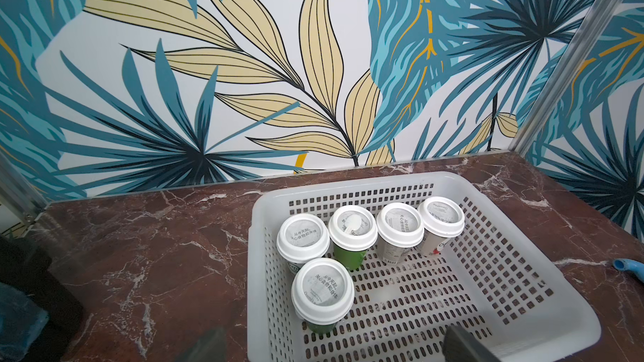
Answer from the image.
If you pull the pale grey-white perforated plastic basket located at (490, 287) toward the centre of the photo, on which side of it are you, left or right?
A: right
B: left
Answer: B
If you push the yogurt cup located at (399, 219) sideways from its left side, as seen from the camera, does it move toward the gripper or away from the gripper?
A: toward the gripper
B: away from the gripper
Answer: B
